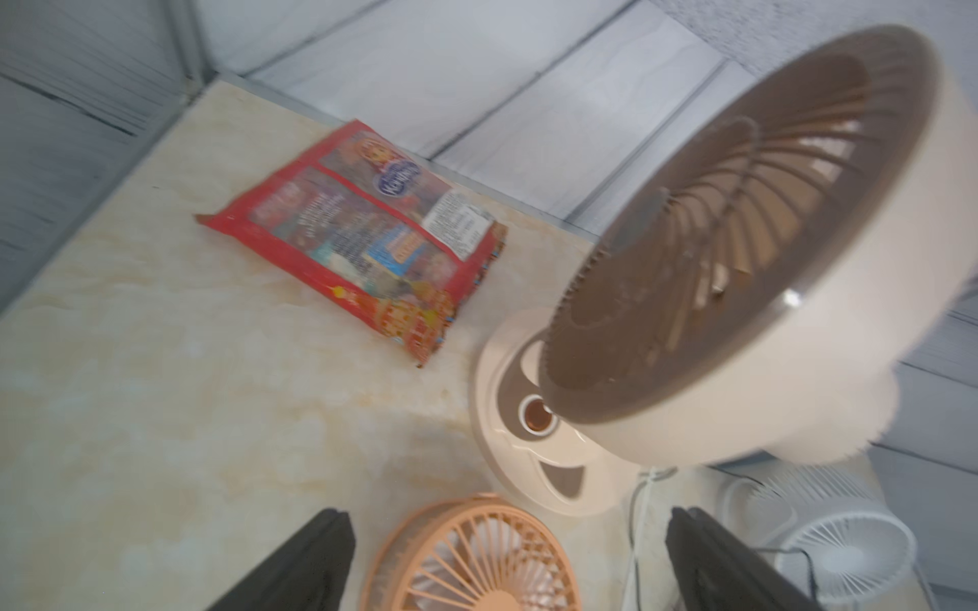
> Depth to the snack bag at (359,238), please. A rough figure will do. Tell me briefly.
Looking through the camera, the snack bag at (359,238) is about 33 cm away.
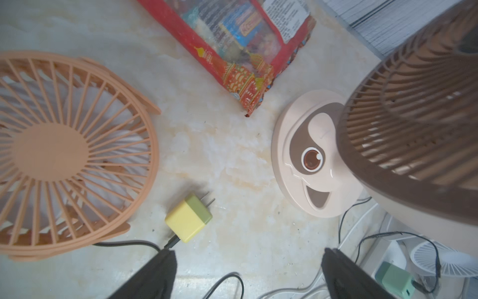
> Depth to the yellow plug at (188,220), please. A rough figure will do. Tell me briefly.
Looking through the camera, the yellow plug at (188,220) is about 20 cm away.
